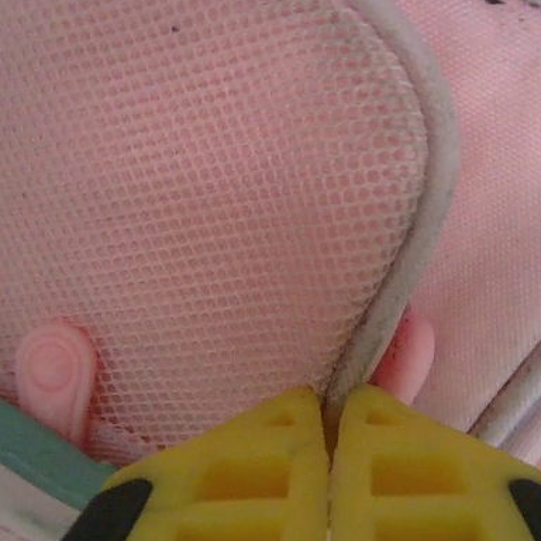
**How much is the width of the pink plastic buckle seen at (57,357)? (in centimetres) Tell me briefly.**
In reality, the pink plastic buckle seen at (57,357) is 1.5 centimeters wide.

